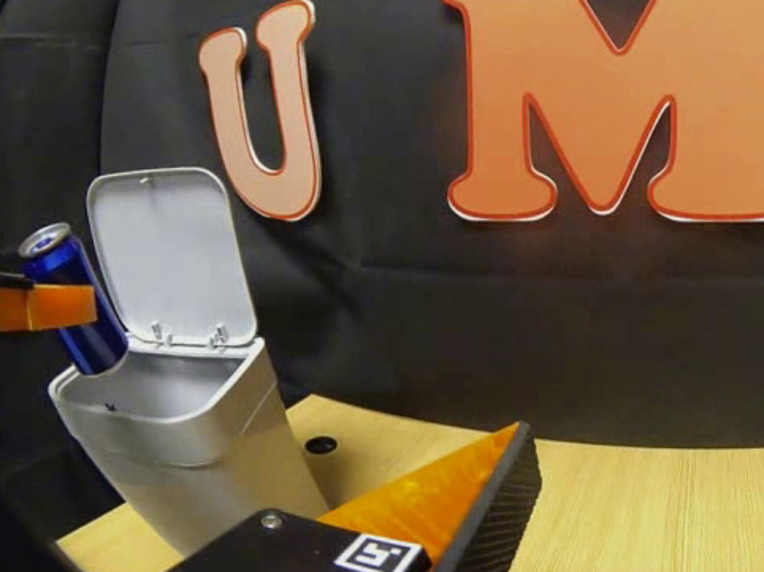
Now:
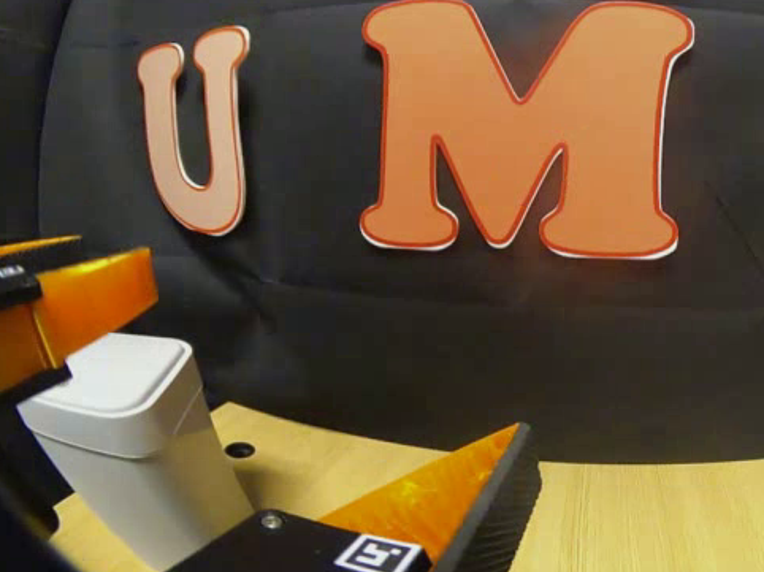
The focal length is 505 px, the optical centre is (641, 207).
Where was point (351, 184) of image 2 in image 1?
[435, 155]
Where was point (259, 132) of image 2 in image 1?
[332, 107]
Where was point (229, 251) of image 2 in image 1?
[307, 236]
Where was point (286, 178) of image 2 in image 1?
[364, 154]
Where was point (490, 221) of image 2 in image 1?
[592, 185]
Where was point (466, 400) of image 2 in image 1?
[568, 383]
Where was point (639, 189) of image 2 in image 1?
[757, 142]
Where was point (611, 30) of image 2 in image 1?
out of view
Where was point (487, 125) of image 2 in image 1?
[584, 80]
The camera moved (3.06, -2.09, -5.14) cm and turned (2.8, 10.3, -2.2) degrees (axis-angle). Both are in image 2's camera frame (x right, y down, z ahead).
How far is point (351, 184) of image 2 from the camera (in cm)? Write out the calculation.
Same point in image 1: (435, 155)
Lens distortion: too large to triangulate
Depth by eye ~ 53.2 cm
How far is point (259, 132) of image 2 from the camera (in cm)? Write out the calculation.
Same point in image 1: (332, 107)
Lens distortion: too large to triangulate
Depth by eye ~ 50.6 cm
